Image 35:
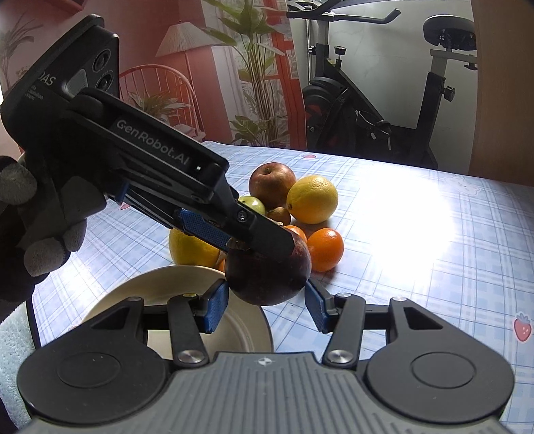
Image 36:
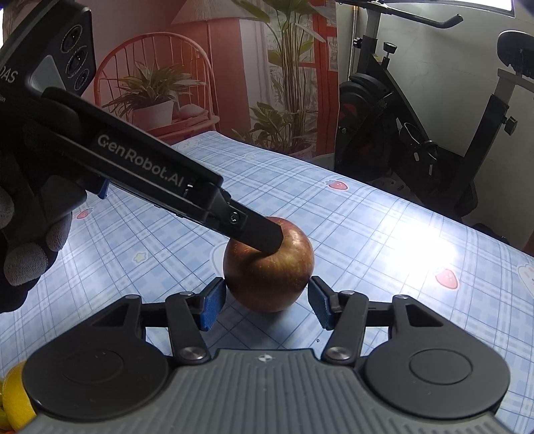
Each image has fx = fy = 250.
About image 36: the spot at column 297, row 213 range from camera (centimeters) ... 27.1
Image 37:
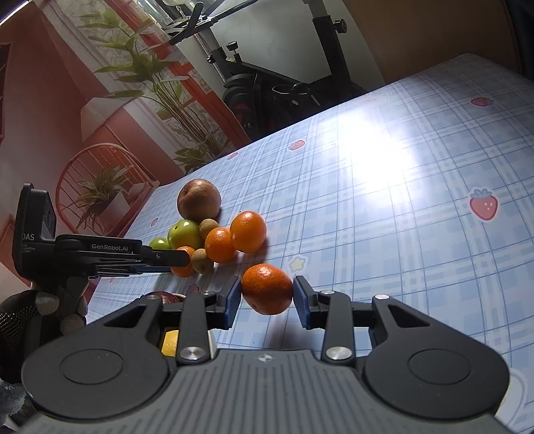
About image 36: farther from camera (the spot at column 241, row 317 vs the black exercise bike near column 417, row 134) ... black exercise bike near column 417, row 134
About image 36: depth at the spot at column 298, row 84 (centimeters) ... 84.5
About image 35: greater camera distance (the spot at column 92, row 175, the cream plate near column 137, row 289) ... cream plate near column 137, row 289
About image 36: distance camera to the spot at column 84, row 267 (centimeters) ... 22.2
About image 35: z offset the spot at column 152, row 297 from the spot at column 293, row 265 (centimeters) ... 10.4
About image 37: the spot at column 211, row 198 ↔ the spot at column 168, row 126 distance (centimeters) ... 85.0
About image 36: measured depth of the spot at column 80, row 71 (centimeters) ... 10.9
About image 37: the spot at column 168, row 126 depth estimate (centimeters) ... 100.0
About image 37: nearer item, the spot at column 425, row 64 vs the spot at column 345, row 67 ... spot at column 425, row 64
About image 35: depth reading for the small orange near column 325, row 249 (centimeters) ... 22.6
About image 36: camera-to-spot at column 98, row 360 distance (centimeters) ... 4.5
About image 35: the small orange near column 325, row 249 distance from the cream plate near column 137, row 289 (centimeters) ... 19.4
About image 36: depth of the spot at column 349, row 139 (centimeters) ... 105.1
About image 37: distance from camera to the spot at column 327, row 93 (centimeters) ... 87.3
